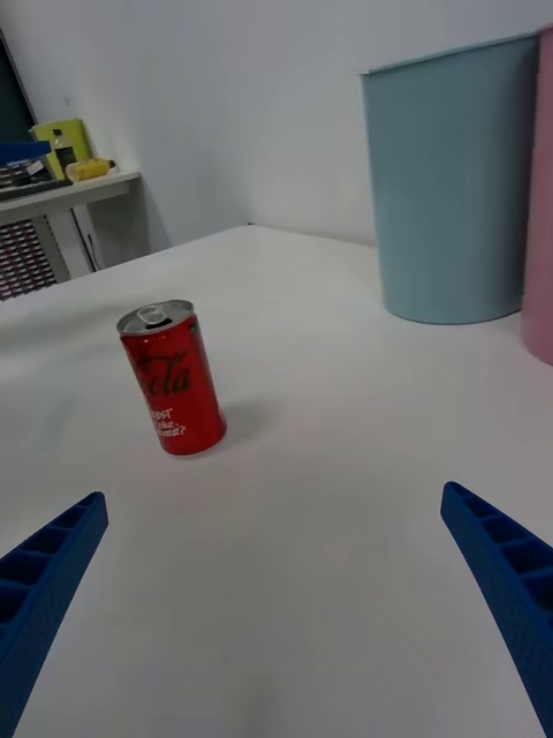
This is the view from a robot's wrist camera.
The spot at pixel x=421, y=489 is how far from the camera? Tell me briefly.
Roughly 0.266 metres.
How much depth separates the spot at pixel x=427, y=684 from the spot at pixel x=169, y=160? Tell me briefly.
About 1.119 metres further away.
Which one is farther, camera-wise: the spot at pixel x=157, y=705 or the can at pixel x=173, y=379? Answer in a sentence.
I'd go with the can at pixel x=173, y=379.
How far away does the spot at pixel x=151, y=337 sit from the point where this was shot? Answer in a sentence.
I'd estimate 0.278 metres.
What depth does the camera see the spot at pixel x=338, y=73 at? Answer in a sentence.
The spot at pixel x=338, y=73 sits about 0.639 metres away.
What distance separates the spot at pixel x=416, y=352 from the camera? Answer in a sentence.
I'd say 0.403 metres.
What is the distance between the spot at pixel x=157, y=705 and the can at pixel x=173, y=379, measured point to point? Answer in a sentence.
They're about 0.172 metres apart.
